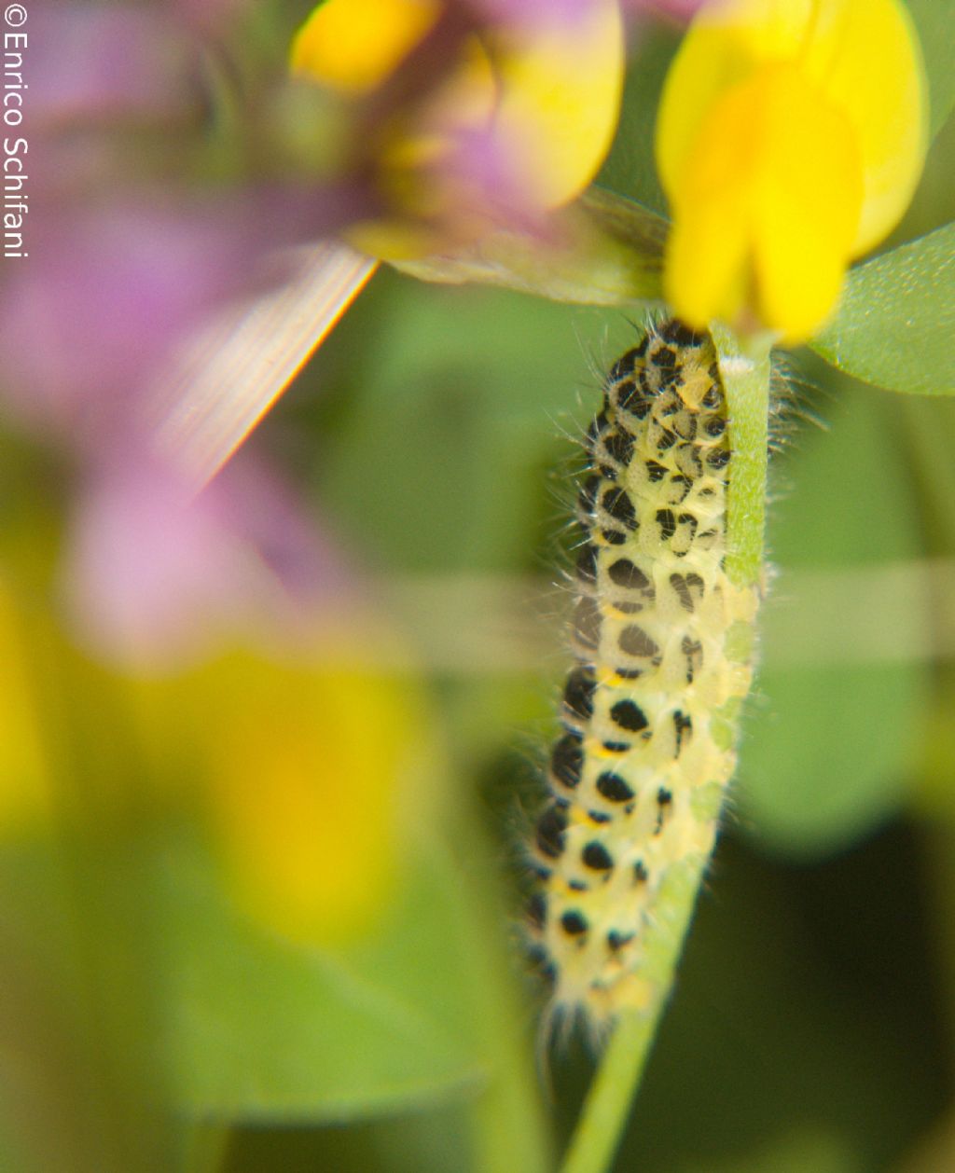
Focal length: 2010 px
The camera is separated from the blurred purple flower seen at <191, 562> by 2.3 in.
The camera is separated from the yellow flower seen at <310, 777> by 2.3 in.
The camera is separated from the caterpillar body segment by 1.9 in.
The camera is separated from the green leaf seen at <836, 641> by 2.4 in.
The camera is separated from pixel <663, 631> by 1.9 in.
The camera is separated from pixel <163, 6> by 2.0 in.
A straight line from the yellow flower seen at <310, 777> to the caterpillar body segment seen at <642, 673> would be 0.5 in long.
